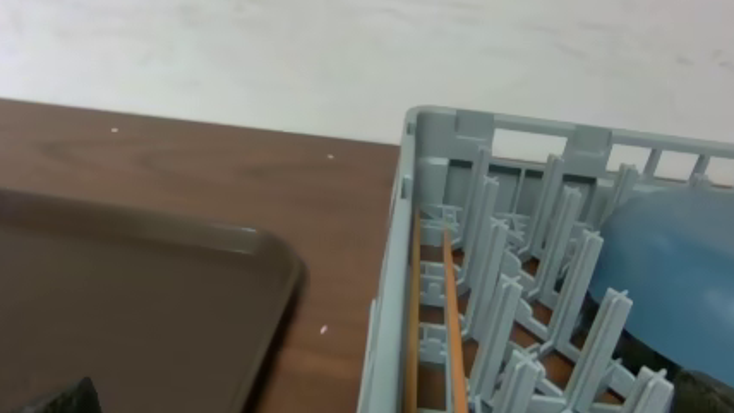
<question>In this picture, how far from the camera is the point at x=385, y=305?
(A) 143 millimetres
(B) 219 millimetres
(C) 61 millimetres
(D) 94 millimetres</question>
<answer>(B)</answer>
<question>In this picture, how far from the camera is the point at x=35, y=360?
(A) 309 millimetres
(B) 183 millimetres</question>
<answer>(A)</answer>
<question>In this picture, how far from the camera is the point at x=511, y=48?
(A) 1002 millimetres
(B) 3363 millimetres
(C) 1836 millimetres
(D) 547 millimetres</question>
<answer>(D)</answer>
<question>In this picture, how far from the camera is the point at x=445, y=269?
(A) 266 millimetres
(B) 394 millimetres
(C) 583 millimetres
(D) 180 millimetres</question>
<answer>(B)</answer>
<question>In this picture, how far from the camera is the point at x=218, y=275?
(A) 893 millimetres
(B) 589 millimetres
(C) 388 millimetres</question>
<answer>(C)</answer>
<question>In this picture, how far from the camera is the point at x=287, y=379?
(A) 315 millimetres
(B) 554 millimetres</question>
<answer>(A)</answer>
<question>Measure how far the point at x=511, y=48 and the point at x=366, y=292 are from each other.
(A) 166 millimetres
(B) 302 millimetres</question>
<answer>(B)</answer>
